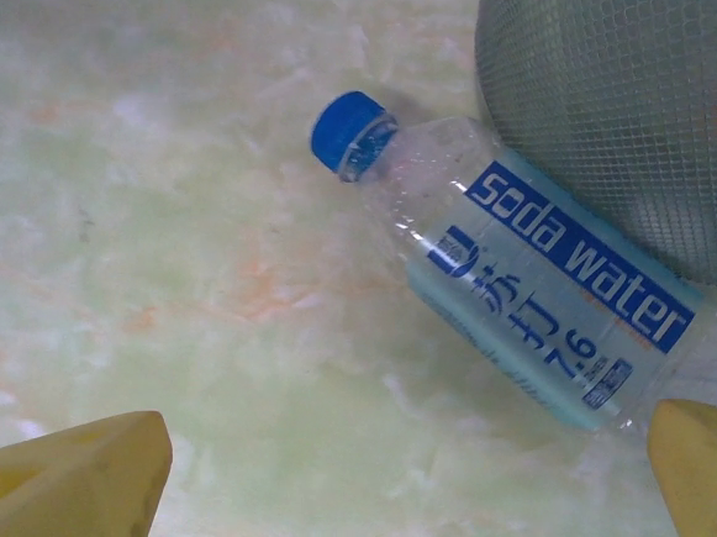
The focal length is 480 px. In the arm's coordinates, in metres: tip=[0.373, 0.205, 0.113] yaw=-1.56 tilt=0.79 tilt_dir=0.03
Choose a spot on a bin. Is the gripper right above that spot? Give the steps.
Bin: at (642, 93)
Spot straight below the gripper: (414, 426)
Offset right in the picture ≈ 0.061 m
Offset up in the picture ≈ 0.076 m
Picture right, in the arm's axes = (cos(yaw), sin(yaw)) = (cos(-1.56), sin(-1.56)) = (0.011, -1.000)
Picture up, in the arm's axes = (-sin(yaw), cos(yaw)) = (1.000, 0.011)
Move = offset right × picture right + offset up × picture up = 0.061 × (0.011, -1.000) + 0.076 × (1.000, 0.011) = (0.077, -0.060) m
Target = tip + move = (0.373, 0.205) + (0.077, -0.060) = (0.450, 0.145) m
Distance to move = √(0.077² + (-0.060)²) = 0.098 m
Lined up (within 0.02 m)? 0.098 ≥ 0.02, so no
